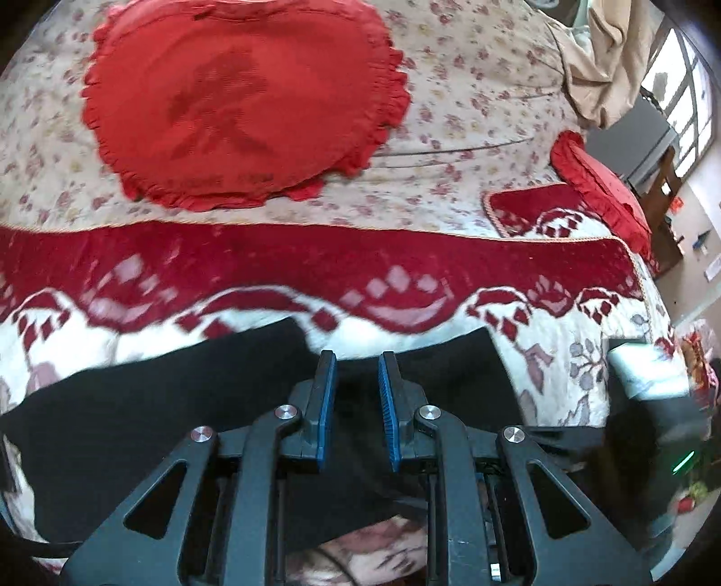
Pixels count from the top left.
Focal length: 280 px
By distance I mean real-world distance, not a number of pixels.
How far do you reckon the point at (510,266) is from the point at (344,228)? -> 23.8 cm
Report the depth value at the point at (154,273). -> 19.9 cm
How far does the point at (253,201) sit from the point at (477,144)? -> 41.5 cm
